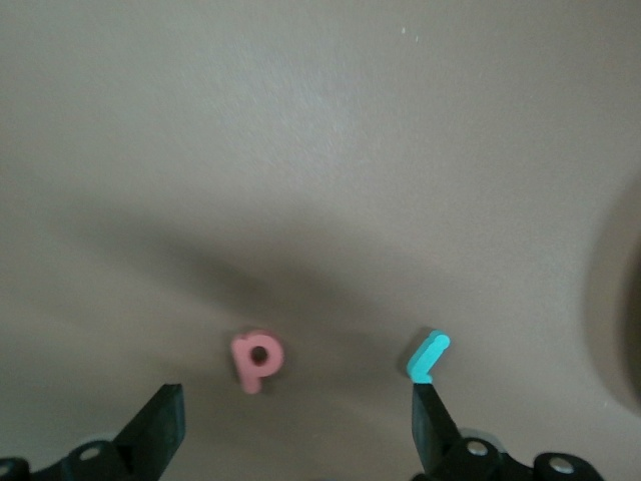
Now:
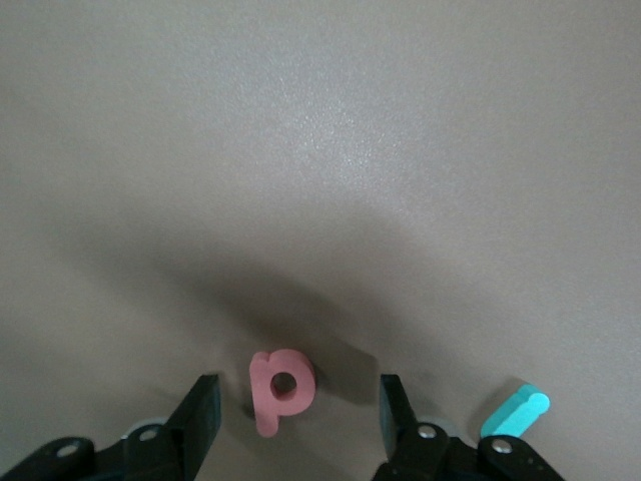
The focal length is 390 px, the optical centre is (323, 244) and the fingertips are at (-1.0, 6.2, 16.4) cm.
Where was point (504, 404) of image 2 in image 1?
[420, 347]
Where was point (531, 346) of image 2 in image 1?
[436, 300]
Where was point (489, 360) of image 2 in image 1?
[406, 316]
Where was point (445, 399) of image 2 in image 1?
[378, 348]
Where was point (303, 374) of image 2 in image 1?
[274, 346]
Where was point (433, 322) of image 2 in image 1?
[363, 292]
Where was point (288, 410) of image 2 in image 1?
[265, 372]
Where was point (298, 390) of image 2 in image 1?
[271, 357]
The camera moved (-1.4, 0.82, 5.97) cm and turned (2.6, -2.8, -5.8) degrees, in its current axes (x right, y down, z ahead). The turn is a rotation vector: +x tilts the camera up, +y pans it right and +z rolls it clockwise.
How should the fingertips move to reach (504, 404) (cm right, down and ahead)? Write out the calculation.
Match in image 1: (420, 347)
Lens distortion: small
Corrected for the turn = (420, 347) rotated by (-2.6, 2.8, 5.8) degrees = (430, 378)
Parallax in x = 430 - 504 = -74 px
Pixels from centre = 430 - 323 = 107 px
Depth = (focal length * move right - pixels from centre * move ahead) / parallax = (390 * (-1.4) - 107 * 5.97) / (-74) = (-546 - 638.79) / (-74) = -1184.79 / (-74) = 16.0 cm
Right of the camera = (x - centre x) * depth / focal length = (504 - 323) * 16.0 / 390 = 7.4 cm
Down from the camera = (y - centre y) * depth / focal length = (404 - 244) * 16.0 / 390 = 6.6 cm
Offset = (right, down, depth) - fingertips = (7.4, 6.6, 16.0) - (-1.0, 6.2, 16.4) = (8.4, 0.4, -0.4) cm
If I closed now, would that point be between the fingertips? no
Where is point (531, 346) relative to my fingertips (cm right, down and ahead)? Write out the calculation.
Match in image 1: (436, 300)
Lens distortion: small
Corrected for the turn = (436, 300) rotated by (-2.6, 2.8, 5.8) degrees = (451, 332)
Parallax in x = 451 - 531 = -80 px
Pixels from centre = 451 - 323 = 128 px
Depth = (focal length * move right - pixels from centre * move ahead) / parallax = (390 * (-1.4) - 128 * 5.97) / (-80) = (-546 - 764.16) / (-80) = -1310.16 / (-80) = 16.4 cm
Right of the camera = (x - centre x) * depth / focal length = (531 - 323) * 16.4 / 390 = 8.7 cm
Down from the camera = (y - centre y) * depth / focal length = (346 - 244) * 16.4 / 390 = 4.3 cm
Offset = (right, down, depth) - fingertips = (8.7, 4.3, 16.4) - (-1.0, 6.2, 16.4) = (9.7, -1.9, 0.0) cm
If I closed now, would that point be between the fingertips? no
